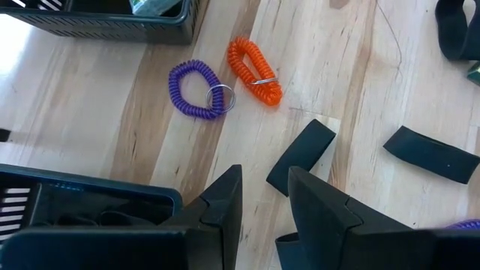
The black strip at [301, 156] lies to the gripper's right.
The left/right gap between the gripper fingers and the purple coil at [196, 90] measures 48 millimetres left.
Pointing the fingers straight at the orange coil at [253, 70] calls for a shift of 0 millimetres left and 38 millimetres up.
Looking down the gripper's axis, the fingertips are behind the purple coil at [196, 90] by 106 millimetres.
